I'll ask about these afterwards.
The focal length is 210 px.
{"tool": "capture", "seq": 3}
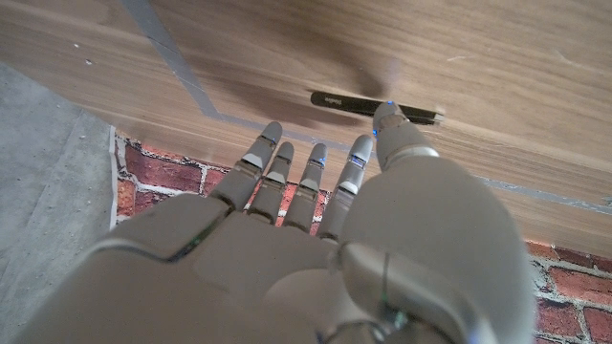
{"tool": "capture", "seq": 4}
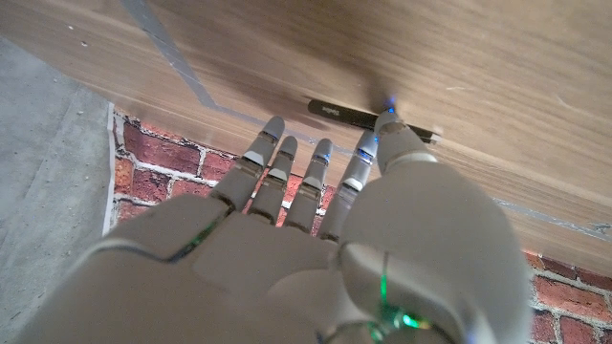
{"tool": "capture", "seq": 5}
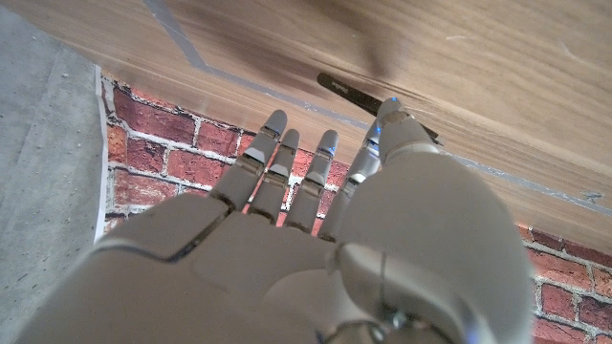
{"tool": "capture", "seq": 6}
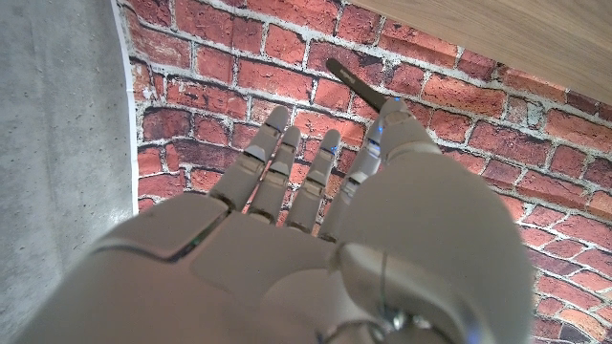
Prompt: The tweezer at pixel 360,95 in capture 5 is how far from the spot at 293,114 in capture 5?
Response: 4.9 inches

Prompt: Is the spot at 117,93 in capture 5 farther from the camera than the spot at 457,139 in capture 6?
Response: no

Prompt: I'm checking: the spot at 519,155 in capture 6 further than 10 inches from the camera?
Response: yes

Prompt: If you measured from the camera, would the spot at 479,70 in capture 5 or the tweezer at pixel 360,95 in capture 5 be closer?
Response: the spot at 479,70 in capture 5

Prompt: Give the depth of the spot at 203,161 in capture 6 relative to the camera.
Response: 22.1 inches

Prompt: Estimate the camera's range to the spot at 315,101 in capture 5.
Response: 8.2 inches

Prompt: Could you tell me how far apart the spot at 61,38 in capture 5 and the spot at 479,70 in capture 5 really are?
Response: 17.5 inches

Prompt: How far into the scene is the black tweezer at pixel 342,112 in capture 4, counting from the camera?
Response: 5.8 inches

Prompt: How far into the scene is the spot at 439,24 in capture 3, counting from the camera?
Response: 3.6 inches

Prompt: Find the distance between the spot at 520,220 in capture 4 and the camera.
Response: 11.2 inches

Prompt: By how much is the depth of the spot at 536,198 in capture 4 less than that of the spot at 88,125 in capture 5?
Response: 6.1 inches

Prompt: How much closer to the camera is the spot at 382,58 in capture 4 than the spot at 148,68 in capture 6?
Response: 11.5 inches

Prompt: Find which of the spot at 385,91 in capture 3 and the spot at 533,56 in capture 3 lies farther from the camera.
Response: the spot at 385,91 in capture 3

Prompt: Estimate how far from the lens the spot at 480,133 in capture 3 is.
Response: 6.2 inches

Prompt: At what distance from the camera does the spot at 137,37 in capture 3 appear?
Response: 5.6 inches

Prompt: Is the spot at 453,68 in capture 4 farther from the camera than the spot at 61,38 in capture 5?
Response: no

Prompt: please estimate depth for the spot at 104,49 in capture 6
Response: 15.5 inches

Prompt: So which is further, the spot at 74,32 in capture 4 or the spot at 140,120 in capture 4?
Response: the spot at 140,120 in capture 4

